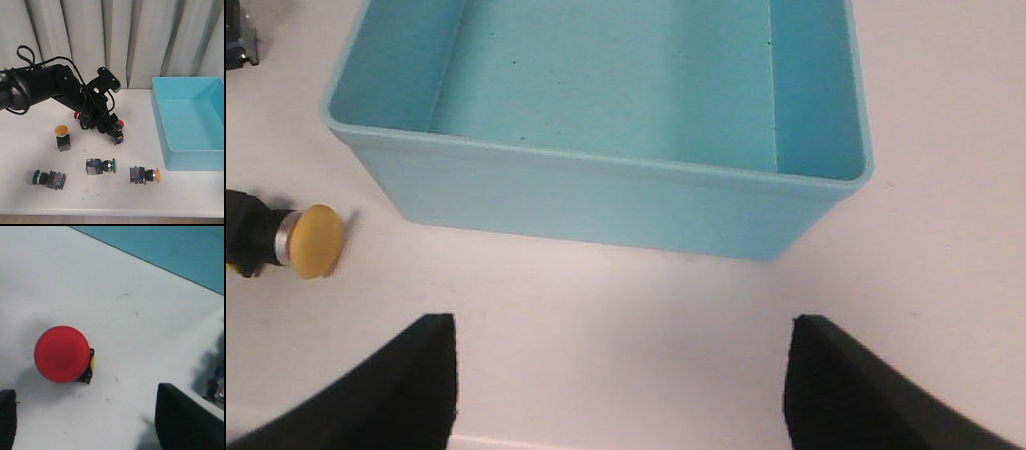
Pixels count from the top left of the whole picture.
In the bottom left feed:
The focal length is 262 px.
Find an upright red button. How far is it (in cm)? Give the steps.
Pixel: (62, 354)
Opposite edges: (63, 382), (65, 326)
Apparent size = √((65 - 63)² + (382 - 326)²) = 56 px
Actual size ≈ 4.0 cm
Distance = focal length · actual size / apparent size = 262 · 4.0 / 56 = 18.7 cm
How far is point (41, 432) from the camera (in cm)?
23.7
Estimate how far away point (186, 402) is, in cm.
8.8
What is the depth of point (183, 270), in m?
0.26
